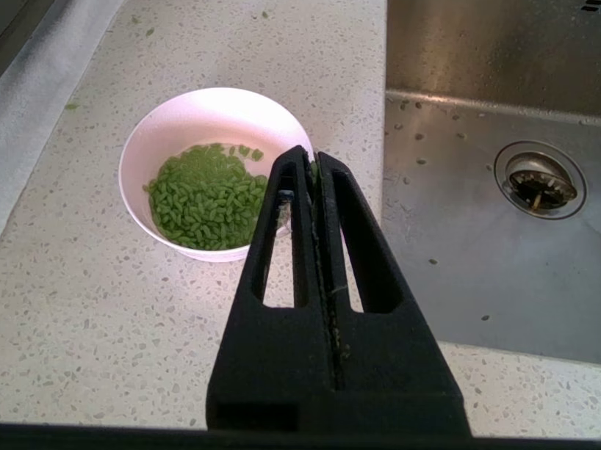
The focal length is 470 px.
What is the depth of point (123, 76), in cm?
36.8
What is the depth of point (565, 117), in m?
0.594
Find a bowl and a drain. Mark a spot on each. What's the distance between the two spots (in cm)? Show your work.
Bowl: at (225, 117), depth ≈ 31.1 cm
Drain: at (539, 179), depth ≈ 54.8 cm
Difference across the image ≈ 34.8 cm
Depth difference = 54.8 - 31.1 = 23.7 cm
Total distance = sqrt(difference across the image^2 + depth difference^2) = sqrt(34.8^2 + 23.7^2) = 42.1 cm
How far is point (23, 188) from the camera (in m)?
0.322
